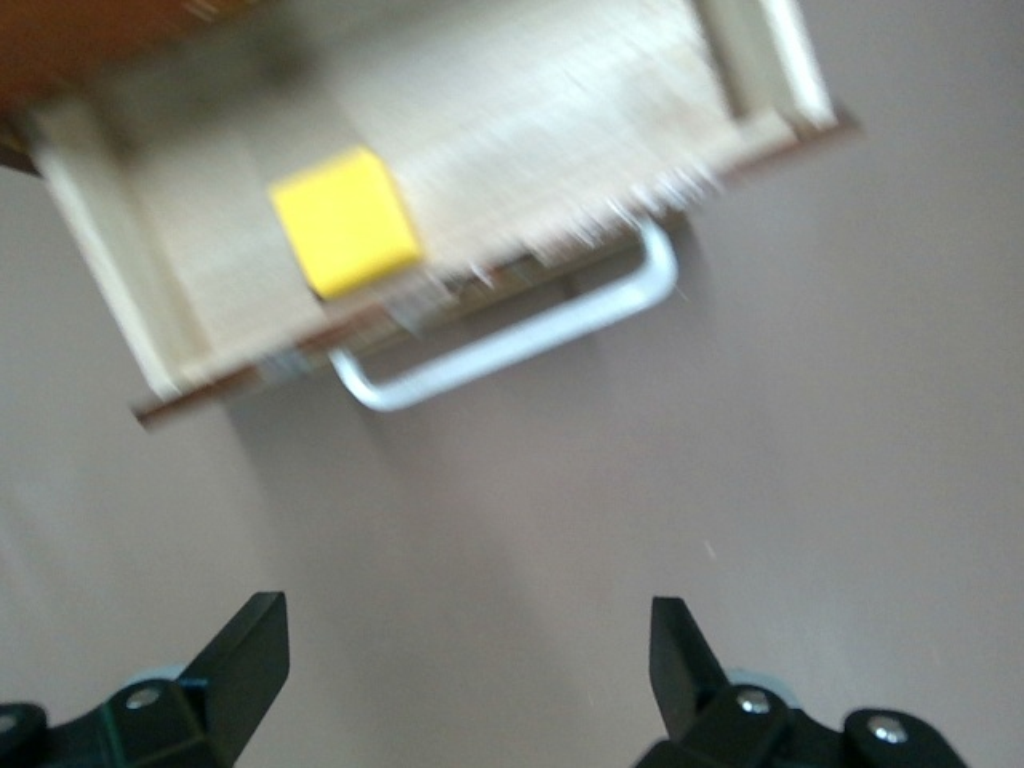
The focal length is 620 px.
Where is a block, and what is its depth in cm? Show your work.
Pixel: (344, 221)
Opposite edges: (320, 165), (373, 280)
Size in pixels = sqrt((373 - 320)**2 + (280 - 165)**2) = 127 px
True size ~ 5.3 cm
Distance from the camera = focal length * true size / size in pixels = 620 * 5.3 / 127 = 25.9 cm
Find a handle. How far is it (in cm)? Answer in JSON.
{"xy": [512, 344], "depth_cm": 28.8}
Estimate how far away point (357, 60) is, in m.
0.300
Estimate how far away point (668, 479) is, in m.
0.452
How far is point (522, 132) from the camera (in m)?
0.306
